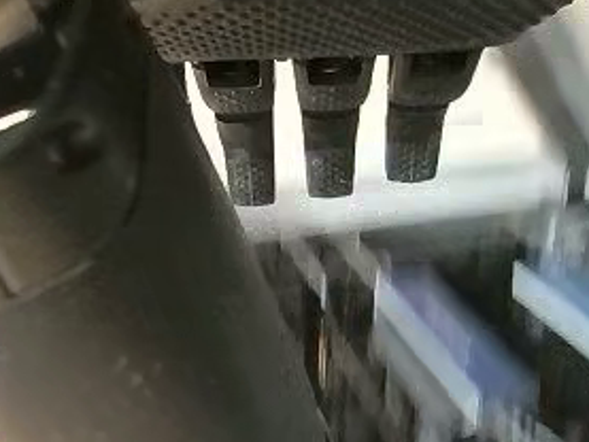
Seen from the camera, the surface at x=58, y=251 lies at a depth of 5.5 centimetres.
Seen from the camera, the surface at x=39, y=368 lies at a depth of 5.9 centimetres.
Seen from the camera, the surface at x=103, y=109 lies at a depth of 5.4 centimetres.
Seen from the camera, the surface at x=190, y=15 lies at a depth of 7.5 centimetres.
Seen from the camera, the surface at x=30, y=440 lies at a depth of 6.3 centimetres.
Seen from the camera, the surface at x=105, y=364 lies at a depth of 6.0 centimetres.
